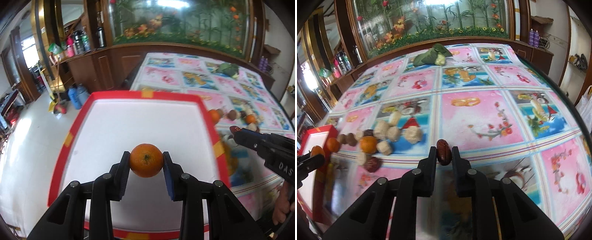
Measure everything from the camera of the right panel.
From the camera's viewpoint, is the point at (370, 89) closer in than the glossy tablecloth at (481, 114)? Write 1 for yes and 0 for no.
0

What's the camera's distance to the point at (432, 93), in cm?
about 23.3 centimeters

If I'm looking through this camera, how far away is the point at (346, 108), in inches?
about 10.8 inches

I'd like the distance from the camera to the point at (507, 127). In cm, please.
about 15.3 centimeters

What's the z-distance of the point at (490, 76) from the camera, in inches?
about 10.2 inches

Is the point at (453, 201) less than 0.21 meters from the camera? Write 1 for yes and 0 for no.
1

